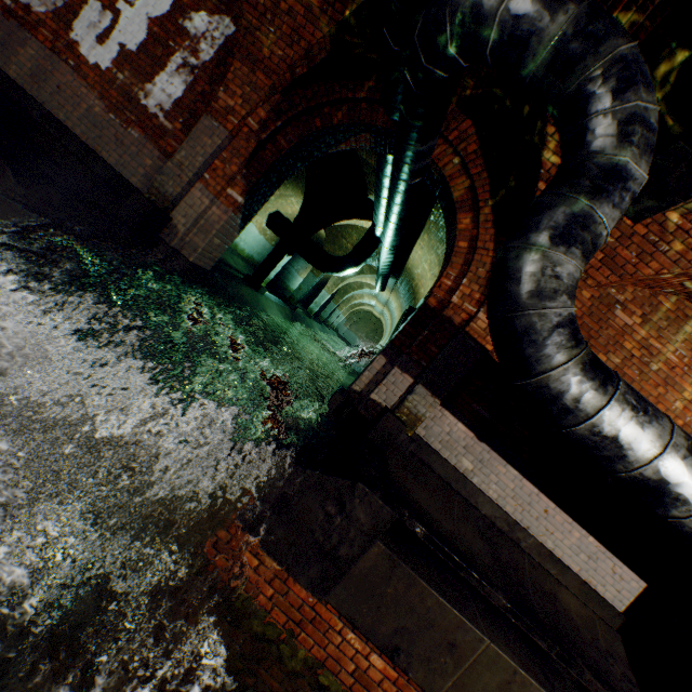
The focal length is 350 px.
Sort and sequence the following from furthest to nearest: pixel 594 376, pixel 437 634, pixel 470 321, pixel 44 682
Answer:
1. pixel 470 321
2. pixel 44 682
3. pixel 437 634
4. pixel 594 376

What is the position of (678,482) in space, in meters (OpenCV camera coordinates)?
(2.35, 0.97, 2.44)

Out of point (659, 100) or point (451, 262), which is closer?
point (659, 100)

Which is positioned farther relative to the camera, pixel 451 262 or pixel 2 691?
pixel 451 262

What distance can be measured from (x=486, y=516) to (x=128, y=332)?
17.3 ft

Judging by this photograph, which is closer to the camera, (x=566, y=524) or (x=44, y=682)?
(x=44, y=682)

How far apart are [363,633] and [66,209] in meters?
5.02

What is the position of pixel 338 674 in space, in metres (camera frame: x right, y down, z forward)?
(-0.06, 2.87, 3.02)

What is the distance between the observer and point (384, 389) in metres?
5.14

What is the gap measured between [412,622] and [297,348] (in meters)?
8.11

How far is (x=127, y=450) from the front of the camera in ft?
10.9

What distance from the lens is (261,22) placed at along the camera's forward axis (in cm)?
484

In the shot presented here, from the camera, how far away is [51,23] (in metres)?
5.55

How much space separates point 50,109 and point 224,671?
8.01m

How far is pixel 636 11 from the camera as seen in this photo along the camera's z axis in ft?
9.20

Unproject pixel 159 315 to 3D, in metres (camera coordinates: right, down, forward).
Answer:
(-2.32, -0.38, 4.31)

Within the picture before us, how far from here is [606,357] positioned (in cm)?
506

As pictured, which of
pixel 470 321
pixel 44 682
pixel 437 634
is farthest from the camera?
pixel 470 321

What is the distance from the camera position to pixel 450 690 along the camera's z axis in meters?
2.90

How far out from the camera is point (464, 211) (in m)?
5.21

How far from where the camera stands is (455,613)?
2.90 metres

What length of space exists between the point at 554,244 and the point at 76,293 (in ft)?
12.9

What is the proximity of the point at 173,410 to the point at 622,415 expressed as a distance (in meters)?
3.70
